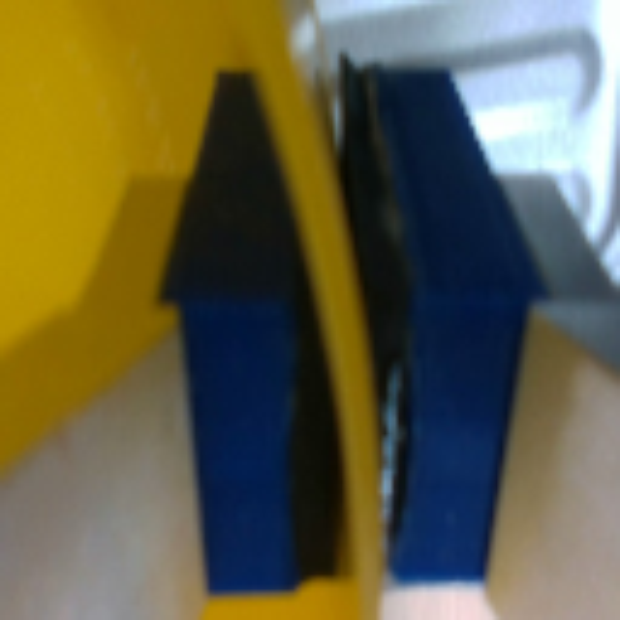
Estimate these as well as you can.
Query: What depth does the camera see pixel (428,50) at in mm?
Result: It's 121 millimeters away.
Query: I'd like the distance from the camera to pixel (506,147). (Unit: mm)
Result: Roughly 128 millimeters from the viewpoint.
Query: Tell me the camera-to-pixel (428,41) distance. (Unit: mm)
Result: Depth: 120 millimeters.
